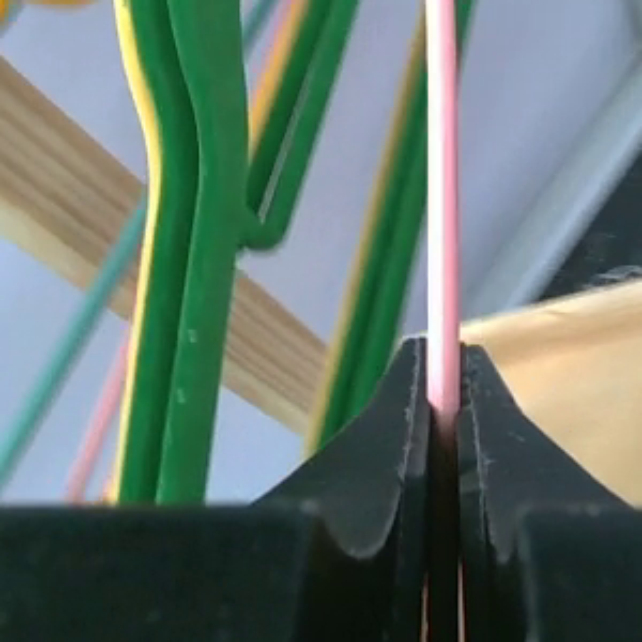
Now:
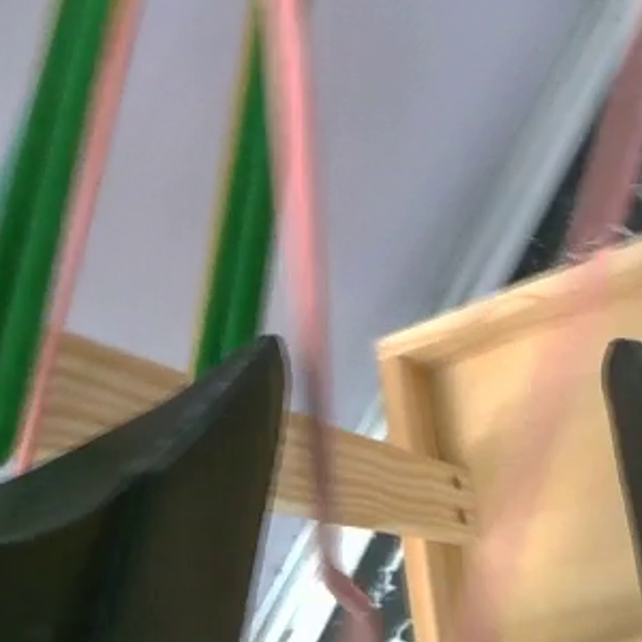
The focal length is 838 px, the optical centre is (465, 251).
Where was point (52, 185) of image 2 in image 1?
[326, 57]
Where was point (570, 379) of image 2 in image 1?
[587, 395]
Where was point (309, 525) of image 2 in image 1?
hidden
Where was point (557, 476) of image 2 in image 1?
hidden
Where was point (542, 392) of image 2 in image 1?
[557, 407]
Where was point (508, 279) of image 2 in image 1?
[532, 304]
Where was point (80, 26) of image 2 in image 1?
out of view
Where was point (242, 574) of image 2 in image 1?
on the gripper
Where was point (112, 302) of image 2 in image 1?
hidden
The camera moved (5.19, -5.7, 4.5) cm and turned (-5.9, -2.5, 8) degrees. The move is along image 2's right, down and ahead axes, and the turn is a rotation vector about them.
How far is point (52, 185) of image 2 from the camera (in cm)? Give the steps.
In image 1: (326, 57)
Lens distortion: small
With the camera's turn undone = (326, 57) rotated by (5.9, 2.5, -8) degrees = (328, -15)
Parallax in x = 328 − 52 = 276 px
Pixels from centre = 328 − 465 = -137 px
Depth = (focal length × move right − pixels from centre × move ahead) ÷ parallax = (838 × 5.19 − (-137) × 4.5) ÷ 276 = (4349.22 − (-616.5)) ÷ 276 = 4965.72 ÷ 276 = 18.0 cm
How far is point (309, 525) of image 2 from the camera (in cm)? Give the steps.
In image 1: hidden, so can't triangulate
Depth ≈ 62.2 cm
